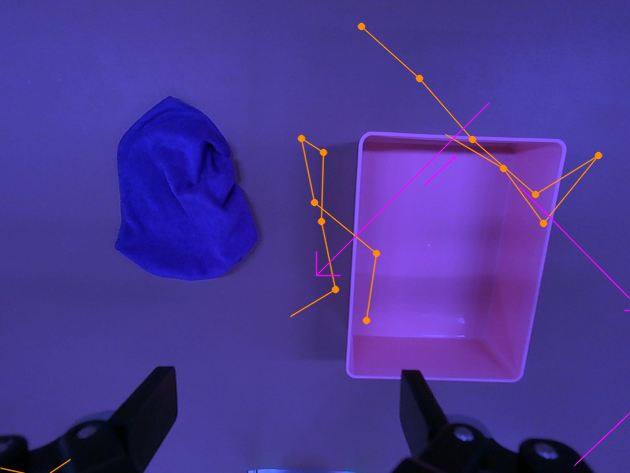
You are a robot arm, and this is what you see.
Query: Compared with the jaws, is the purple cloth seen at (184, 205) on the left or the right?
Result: Left, that's it.
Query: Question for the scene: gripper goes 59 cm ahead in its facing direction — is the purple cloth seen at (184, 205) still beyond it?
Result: no
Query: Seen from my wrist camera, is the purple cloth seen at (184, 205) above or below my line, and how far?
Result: Estimate: 6.2 cm up.
